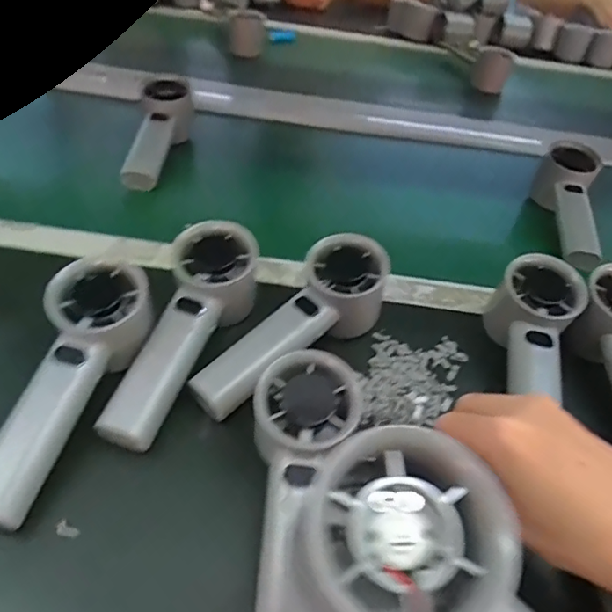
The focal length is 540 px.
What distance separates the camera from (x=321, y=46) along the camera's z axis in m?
0.980

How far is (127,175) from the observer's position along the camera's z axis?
1.712 feet

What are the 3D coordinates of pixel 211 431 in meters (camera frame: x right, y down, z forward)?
(-0.059, 0.078, 0.336)

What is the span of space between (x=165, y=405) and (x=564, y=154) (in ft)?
1.566

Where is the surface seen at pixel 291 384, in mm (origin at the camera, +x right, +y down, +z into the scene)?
(-8, 44, 303)

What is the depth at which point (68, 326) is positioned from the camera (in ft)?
1.051

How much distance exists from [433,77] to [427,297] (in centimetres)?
62.5

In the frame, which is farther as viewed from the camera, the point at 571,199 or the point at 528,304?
the point at 571,199

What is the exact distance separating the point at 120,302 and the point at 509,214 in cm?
44.0

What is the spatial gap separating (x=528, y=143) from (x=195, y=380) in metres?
0.564

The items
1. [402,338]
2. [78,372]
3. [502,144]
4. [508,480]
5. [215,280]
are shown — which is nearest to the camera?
[508,480]

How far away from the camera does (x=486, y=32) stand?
105.7 cm

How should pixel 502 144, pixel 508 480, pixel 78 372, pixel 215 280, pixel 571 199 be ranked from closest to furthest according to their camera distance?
pixel 508 480 < pixel 78 372 < pixel 215 280 < pixel 571 199 < pixel 502 144

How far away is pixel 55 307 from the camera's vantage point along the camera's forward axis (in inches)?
12.68

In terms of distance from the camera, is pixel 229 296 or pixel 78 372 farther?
pixel 229 296

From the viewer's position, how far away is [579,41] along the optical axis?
3.348 ft

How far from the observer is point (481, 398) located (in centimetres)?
30.3

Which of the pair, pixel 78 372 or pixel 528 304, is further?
pixel 528 304

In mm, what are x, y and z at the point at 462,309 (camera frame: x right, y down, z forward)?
(128, 3, 443)

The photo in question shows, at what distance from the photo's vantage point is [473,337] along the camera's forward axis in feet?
1.370

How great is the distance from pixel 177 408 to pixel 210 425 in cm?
2.3

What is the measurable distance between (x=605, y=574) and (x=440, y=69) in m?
0.856

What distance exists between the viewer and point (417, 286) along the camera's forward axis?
1.523 ft
